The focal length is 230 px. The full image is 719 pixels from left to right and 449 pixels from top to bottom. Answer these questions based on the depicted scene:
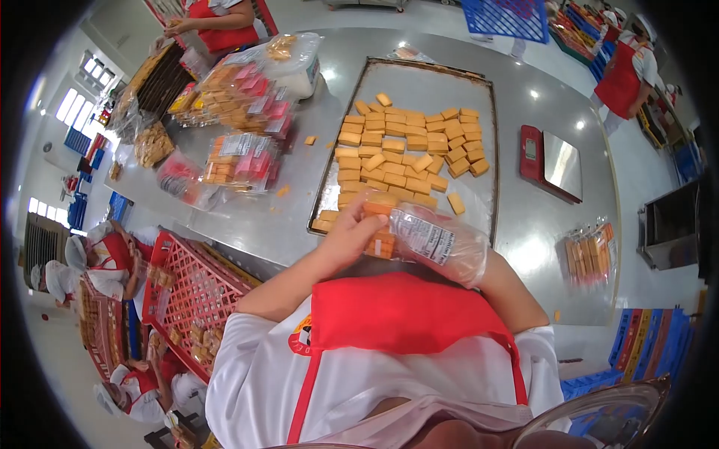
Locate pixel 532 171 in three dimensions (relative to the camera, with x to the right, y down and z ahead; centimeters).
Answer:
(36.5, -12.0, 39.1)

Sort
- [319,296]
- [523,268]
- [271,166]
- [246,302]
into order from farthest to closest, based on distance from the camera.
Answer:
[271,166]
[523,268]
[246,302]
[319,296]

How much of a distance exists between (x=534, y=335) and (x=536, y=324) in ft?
0.091

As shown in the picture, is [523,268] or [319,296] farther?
[523,268]

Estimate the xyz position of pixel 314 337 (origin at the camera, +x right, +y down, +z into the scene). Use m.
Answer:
(-0.051, 0.113, 0.211)

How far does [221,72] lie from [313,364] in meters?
0.482

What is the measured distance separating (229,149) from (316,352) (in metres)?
0.393

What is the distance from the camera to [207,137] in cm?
60.8

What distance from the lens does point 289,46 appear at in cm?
37.3

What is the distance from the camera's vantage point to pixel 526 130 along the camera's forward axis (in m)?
0.423

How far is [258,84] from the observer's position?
0.332m

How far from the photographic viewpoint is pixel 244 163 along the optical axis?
0.386 metres

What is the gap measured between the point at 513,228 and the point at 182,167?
0.721m

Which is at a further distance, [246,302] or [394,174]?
[394,174]

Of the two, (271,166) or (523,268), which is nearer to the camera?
(523,268)

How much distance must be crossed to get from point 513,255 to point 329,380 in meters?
0.400

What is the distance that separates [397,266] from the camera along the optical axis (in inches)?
17.80

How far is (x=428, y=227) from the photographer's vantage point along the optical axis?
0.250m

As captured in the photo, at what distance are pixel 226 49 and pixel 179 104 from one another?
43.5 centimetres

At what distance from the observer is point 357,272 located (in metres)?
0.485

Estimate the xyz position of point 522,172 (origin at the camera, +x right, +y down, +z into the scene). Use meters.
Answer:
(0.342, -0.118, 0.400)

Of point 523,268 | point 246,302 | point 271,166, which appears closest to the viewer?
point 246,302

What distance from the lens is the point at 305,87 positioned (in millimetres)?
456
